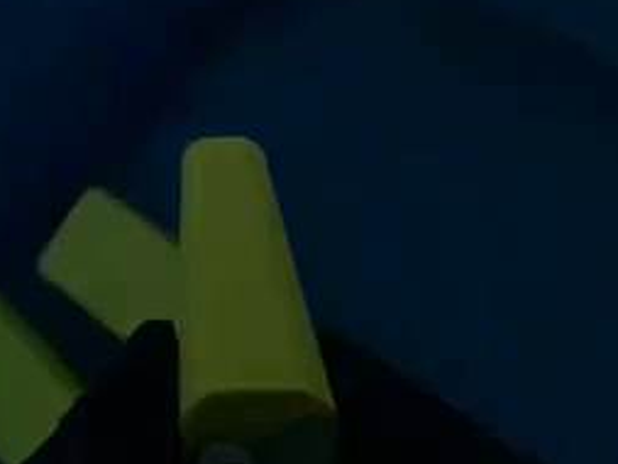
the lime block at 238,323 camera range - 9 centimetres
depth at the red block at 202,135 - not found
